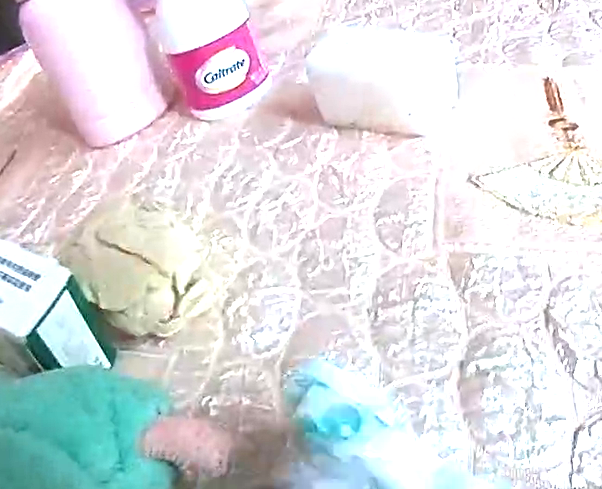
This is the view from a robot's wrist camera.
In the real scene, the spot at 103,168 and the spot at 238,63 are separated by 10 centimetres, point to point.
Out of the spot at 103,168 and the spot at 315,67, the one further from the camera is the spot at 103,168.
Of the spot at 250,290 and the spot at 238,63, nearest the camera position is the spot at 250,290.
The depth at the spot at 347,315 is 18 centimetres.
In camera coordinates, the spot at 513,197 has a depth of 19 centimetres.
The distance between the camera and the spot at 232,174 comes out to 26 centimetres.
